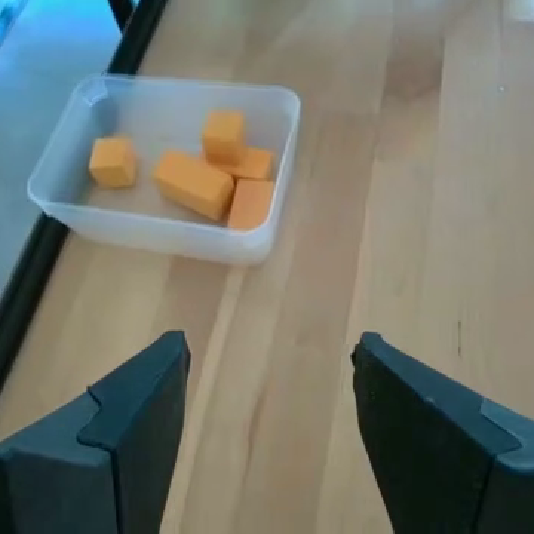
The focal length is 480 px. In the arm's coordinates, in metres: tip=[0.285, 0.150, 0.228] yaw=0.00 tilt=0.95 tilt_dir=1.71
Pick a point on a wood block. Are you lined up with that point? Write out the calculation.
Wood block: at (254, 190)
Where the gripper would land if lowered straight down: (312, 502)
Error right in the picture ≈ -0.024 m
Error up in the picture ≈ 0.226 m
Picture right, in the arm's axes = (cos(yaw), sin(yaw)) = (cos(0.00), sin(0.00)) = (1.000, 0.000)
Picture up, in the arm's axes = (-sin(yaw), cos(yaw)) = (0.000, 1.000)
Move = error right * picture right + error up * picture up = -0.024 * (1.000, 0.000) + 0.226 * (0.000, 1.000) = (-0.024, 0.226) m
Goal = tip + move = (0.285, 0.150) + (-0.024, 0.226) = (0.261, 0.376) m
Distance to move = sqrt((-0.024)^2 + 0.226^2) = 0.227 m
Lined up (within 0.02 m)? 0.227 >= 0.02, so no
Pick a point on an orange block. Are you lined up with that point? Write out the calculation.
Orange block: at (195, 184)
Where the gripper would land if lowered straight down: (312, 502)
Error right in the picture ≈ -0.071 m
Error up in the picture ≈ 0.229 m
Picture right, in the arm's axes = (cos(yaw), sin(yaw)) = (cos(0.00), sin(0.00)) = (1.000, 0.000)
Picture up, in the arm's axes = (-sin(yaw), cos(yaw)) = (0.000, 1.000)
Move = error right * picture right + error up * picture up = -0.071 * (1.000, 0.000) + 0.229 * (0.000, 1.000) = (-0.071, 0.229) m
Goal = tip + move = (0.285, 0.150) + (-0.071, 0.229) = (0.214, 0.379) m
Distance to move = sqrt((-0.071)^2 + 0.229^2) = 0.240 m
Lined up (within 0.02 m)? 0.240 >= 0.02, so no
